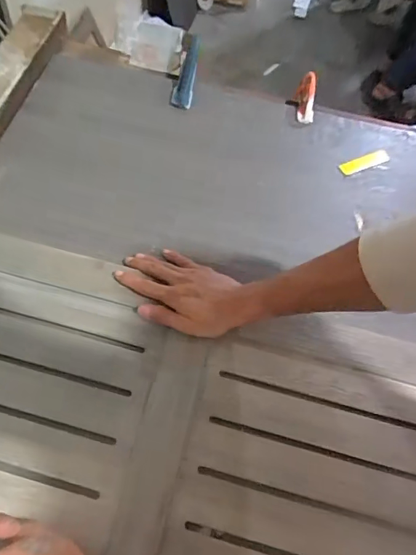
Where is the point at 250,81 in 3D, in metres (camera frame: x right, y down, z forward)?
(0.175, -0.984, 2.386)

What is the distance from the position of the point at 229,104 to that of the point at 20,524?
0.724 metres

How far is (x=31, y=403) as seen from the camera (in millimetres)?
442

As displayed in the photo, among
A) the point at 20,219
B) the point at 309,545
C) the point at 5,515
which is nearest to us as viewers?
the point at 5,515

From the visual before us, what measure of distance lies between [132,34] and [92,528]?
89.36 inches

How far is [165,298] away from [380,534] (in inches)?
13.75

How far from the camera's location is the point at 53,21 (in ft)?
2.638

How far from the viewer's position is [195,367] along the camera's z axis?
502 mm

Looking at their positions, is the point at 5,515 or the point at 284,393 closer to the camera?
the point at 5,515

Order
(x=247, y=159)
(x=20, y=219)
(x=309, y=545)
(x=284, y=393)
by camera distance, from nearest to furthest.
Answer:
(x=309, y=545), (x=284, y=393), (x=20, y=219), (x=247, y=159)

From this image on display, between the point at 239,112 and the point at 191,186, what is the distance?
18.8cm

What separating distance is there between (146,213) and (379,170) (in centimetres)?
39.3

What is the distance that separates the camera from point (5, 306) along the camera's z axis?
1.652ft

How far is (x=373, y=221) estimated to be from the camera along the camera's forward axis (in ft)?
2.296

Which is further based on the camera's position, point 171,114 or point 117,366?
point 171,114

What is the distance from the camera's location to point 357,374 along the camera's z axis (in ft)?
1.733

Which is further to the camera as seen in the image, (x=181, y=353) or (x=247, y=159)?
(x=247, y=159)

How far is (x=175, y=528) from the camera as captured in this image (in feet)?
1.308

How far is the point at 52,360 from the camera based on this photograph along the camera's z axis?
18.62 inches

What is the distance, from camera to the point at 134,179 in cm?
68.8

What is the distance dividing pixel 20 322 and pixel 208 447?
277 mm

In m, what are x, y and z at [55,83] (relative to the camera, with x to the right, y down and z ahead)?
(-0.284, -0.336, 0.767)

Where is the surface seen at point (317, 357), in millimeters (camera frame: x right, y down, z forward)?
(128, 107, 532)
